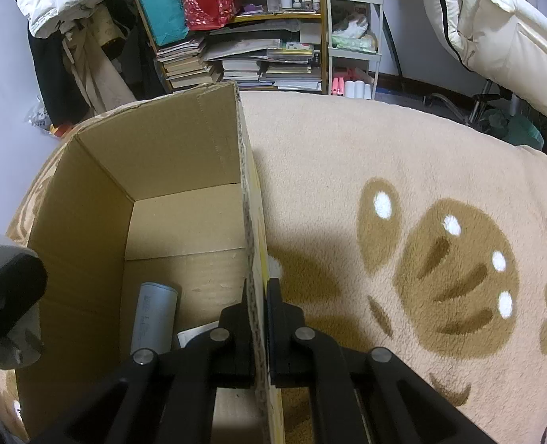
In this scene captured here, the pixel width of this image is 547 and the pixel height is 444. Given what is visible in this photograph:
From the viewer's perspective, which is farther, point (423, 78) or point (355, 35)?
point (423, 78)

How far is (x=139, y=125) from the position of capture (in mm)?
156

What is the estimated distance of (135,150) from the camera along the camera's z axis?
17.6cm

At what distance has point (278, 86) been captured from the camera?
0.918 m

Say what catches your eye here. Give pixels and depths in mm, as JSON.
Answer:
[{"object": "beige blanket", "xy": [399, 166], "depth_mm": 241}]

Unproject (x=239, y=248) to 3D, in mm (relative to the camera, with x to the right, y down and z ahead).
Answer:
(-28, 22, 202)

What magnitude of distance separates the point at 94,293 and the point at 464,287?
0.315 meters

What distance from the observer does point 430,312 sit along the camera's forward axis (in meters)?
0.160

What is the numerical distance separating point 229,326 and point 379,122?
30.5cm

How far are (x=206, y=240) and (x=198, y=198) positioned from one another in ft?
0.154

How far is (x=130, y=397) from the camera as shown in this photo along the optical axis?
0.046 meters

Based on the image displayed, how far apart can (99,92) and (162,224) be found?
3.463ft

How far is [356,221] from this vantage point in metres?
0.212

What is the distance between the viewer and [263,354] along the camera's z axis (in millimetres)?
75

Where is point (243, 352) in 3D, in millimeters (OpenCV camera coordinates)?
(-10, 43, 72)

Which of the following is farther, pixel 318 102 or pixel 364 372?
pixel 318 102

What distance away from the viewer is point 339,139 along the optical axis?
0.270m

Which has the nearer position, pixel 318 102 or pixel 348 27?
pixel 318 102
